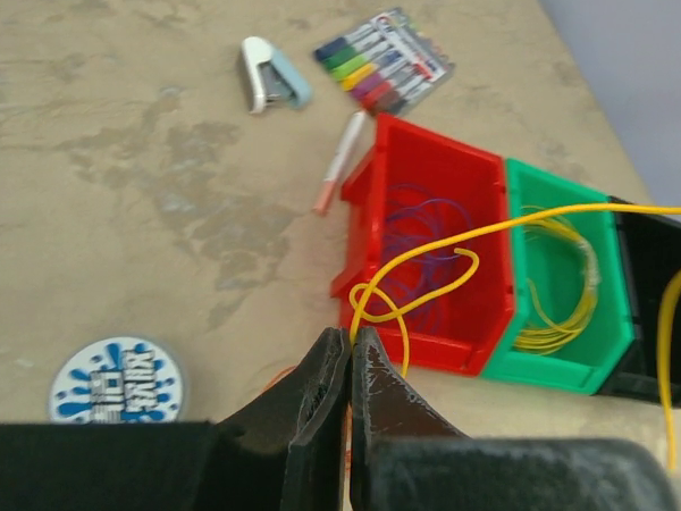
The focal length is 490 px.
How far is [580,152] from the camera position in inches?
22.99

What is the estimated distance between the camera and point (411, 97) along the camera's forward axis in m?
0.49

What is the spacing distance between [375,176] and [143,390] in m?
0.20

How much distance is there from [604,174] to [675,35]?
194 millimetres

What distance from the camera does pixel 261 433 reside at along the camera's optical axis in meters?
0.07

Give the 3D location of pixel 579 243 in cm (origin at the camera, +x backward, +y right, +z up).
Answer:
(-42.9, 21.8, 1.1)

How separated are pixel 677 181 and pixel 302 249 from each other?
525 mm

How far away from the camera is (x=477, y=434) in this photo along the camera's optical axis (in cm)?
39.0

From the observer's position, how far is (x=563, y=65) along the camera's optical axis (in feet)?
2.11

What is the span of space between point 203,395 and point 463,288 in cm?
21.8

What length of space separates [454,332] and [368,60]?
0.28 m

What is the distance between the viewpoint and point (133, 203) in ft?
1.18

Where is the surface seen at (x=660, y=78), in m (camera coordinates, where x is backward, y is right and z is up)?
(-0.598, 0.415, 0.229)

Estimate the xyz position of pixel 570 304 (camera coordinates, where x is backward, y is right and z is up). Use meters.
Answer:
(-0.433, 0.212, -0.045)

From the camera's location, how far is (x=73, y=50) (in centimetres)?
38.7

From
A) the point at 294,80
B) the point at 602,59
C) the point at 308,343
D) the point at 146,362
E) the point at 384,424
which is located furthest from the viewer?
the point at 602,59

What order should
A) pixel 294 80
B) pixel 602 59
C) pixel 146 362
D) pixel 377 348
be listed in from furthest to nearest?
pixel 602 59
pixel 294 80
pixel 146 362
pixel 377 348

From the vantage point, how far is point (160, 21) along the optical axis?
42.7cm

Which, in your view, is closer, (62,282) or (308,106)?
(62,282)

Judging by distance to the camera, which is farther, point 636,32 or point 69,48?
point 636,32

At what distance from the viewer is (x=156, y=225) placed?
0.36 m

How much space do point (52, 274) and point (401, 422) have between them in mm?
315

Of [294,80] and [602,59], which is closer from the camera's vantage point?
[294,80]
